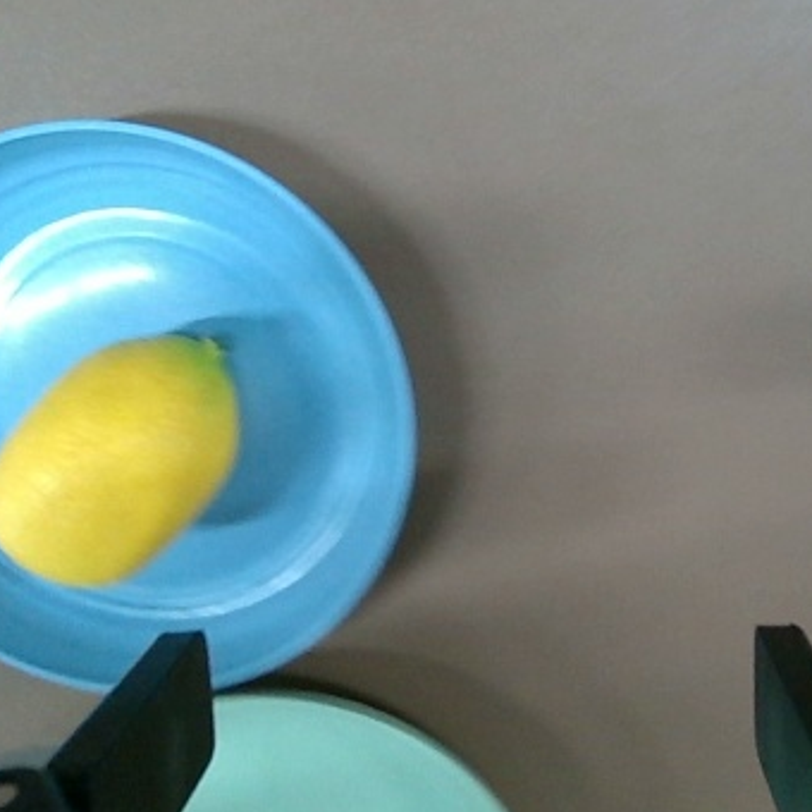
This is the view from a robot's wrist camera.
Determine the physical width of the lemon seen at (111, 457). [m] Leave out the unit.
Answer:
0.056
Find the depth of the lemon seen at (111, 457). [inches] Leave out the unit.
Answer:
10.3
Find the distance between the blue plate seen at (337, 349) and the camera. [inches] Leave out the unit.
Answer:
11.9
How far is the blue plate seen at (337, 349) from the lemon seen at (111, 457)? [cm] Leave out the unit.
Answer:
7.5
